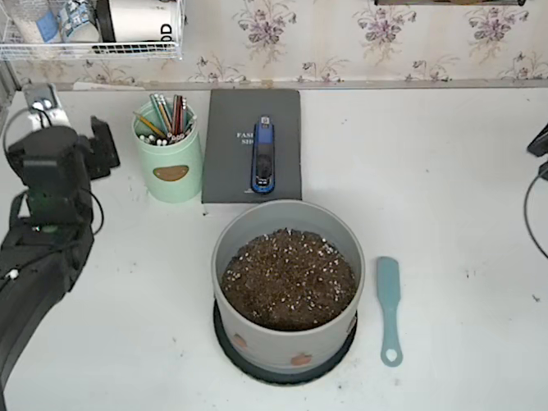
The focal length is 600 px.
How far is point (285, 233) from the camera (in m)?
0.893
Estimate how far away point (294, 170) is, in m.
1.053
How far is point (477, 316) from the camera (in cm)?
92.5
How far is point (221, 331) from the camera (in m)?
0.854
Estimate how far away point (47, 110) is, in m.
0.723
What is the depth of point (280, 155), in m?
1.069
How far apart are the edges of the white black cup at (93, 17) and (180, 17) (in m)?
0.133
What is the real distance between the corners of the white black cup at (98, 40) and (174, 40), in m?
0.116
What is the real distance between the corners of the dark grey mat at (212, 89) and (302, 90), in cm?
17.6
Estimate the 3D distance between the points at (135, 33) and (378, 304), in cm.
57.0
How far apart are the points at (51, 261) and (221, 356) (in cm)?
35.7
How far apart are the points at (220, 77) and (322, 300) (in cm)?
58.7
